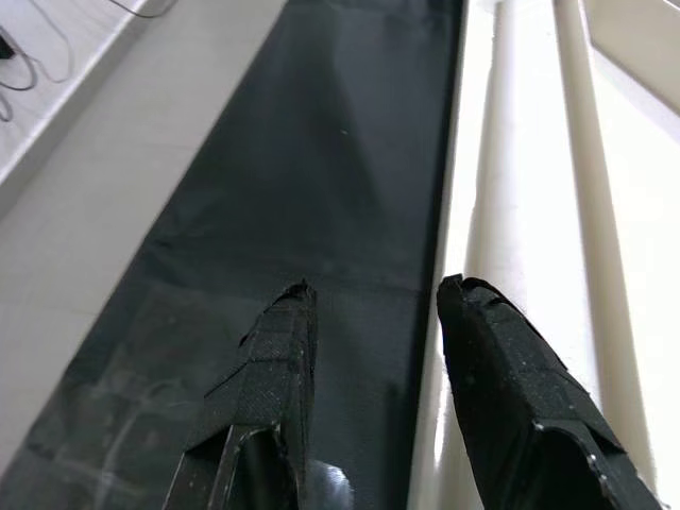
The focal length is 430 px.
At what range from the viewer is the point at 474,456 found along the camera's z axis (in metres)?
0.08

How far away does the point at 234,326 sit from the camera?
180 millimetres

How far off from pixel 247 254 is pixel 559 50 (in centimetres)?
18.5

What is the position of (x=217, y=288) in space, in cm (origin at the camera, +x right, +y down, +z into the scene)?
(-5.5, 1.6, 19.0)

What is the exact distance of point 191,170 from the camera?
23.1 cm

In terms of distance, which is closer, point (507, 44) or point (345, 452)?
point (345, 452)

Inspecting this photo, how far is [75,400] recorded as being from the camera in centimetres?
16.8

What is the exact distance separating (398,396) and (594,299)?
7.9 centimetres

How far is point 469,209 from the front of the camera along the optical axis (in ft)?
0.61

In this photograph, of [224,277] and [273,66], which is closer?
[224,277]

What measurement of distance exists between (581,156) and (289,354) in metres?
0.17

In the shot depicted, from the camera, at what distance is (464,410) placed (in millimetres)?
84

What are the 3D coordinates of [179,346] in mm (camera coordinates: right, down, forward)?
(-67, 39, 177)

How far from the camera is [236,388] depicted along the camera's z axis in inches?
2.59

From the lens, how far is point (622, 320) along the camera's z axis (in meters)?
0.14

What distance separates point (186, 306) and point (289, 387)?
0.13m

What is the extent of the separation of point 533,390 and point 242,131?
0.712ft

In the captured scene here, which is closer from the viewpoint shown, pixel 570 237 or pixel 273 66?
pixel 570 237

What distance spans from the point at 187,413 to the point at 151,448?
17 mm

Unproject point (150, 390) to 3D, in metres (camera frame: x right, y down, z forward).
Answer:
(-0.075, 0.055, 0.168)

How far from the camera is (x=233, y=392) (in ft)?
0.21
